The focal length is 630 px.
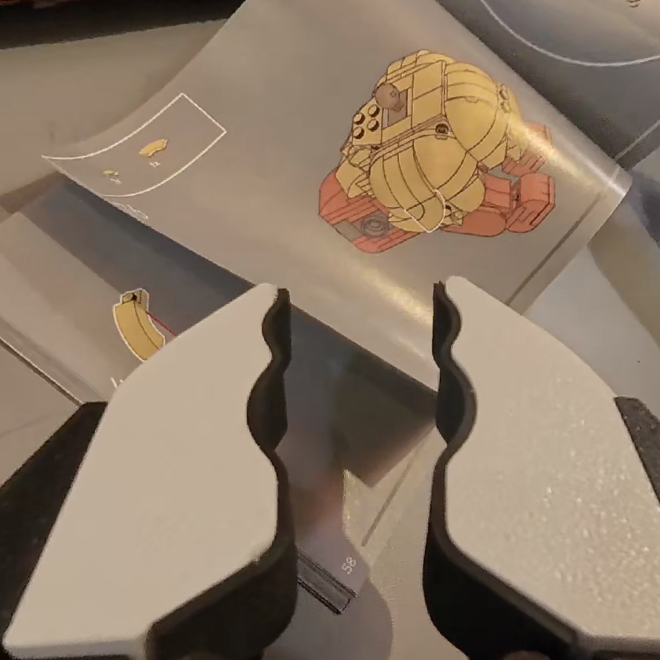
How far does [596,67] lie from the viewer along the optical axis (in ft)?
0.712

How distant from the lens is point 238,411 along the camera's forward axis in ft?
0.301

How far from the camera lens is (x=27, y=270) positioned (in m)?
0.161

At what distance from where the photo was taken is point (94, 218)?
0.572 feet

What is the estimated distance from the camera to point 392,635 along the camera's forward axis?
6.01 inches

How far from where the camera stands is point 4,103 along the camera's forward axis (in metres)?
0.182

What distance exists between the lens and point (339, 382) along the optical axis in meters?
0.178
